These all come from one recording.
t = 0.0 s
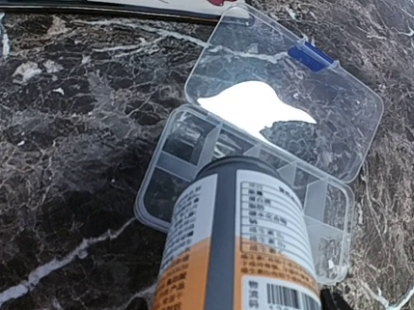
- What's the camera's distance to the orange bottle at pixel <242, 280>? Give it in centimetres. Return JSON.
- {"estimate_cm": 7.6}
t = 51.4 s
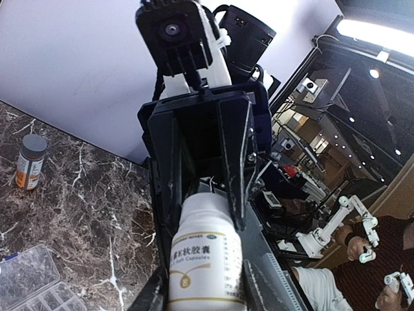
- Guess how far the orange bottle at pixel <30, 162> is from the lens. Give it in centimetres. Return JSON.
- {"estimate_cm": 32.4}
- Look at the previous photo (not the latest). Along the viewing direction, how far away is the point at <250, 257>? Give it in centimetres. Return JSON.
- {"estimate_cm": 8.2}
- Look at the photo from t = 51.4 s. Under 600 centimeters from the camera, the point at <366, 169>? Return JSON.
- {"estimate": true}
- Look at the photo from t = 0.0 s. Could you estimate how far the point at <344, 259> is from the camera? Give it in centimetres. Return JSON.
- {"estimate_cm": 20.3}
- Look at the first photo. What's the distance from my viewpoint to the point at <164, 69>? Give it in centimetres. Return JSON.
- {"estimate_cm": 19.6}
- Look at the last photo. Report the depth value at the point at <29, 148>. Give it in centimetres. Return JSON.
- {"estimate_cm": 31.3}
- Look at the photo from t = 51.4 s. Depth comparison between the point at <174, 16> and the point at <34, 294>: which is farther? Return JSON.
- {"estimate": "point at <34, 294>"}
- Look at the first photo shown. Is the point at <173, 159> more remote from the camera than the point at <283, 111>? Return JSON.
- {"estimate": false}
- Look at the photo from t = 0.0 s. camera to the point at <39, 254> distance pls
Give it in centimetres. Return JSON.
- {"estimate_cm": 13.4}
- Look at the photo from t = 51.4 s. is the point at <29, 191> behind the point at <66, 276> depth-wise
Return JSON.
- {"estimate": true}
